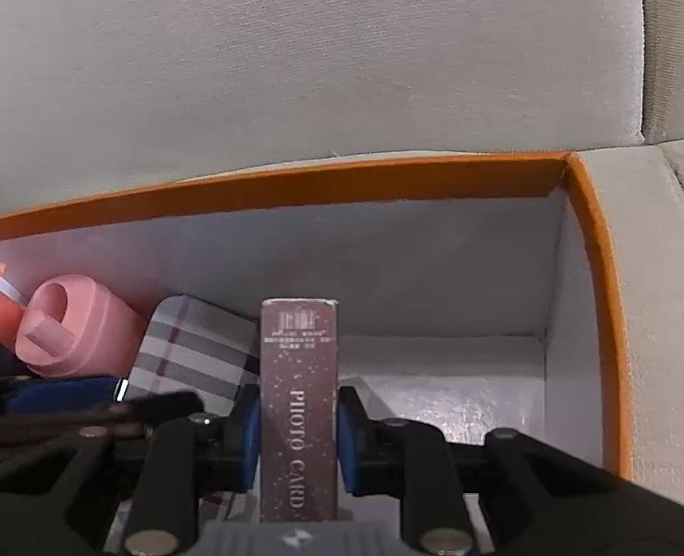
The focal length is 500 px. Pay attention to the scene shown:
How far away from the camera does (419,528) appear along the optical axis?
62 millimetres

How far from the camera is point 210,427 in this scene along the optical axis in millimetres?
97

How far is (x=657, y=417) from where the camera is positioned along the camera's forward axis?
7.27 inches

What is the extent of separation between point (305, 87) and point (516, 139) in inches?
5.30

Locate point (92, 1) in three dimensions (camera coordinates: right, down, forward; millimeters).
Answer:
(-161, -184, 262)

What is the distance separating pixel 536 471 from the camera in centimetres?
7.9

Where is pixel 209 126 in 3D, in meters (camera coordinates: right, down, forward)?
(-0.088, -0.101, 0.314)

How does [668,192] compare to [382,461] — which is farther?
[668,192]

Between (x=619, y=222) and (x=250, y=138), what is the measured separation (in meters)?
0.235

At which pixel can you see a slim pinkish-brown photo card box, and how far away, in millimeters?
[297,404], 125 millimeters

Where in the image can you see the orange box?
(601, 257)

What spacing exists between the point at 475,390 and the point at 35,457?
191mm

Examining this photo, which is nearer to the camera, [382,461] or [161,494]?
[161,494]

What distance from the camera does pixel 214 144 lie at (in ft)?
1.060

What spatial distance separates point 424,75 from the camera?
10.69 inches

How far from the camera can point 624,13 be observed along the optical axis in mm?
224

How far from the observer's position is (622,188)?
0.261 m

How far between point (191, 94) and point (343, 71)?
0.100 metres

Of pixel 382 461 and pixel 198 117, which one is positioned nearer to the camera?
pixel 382 461
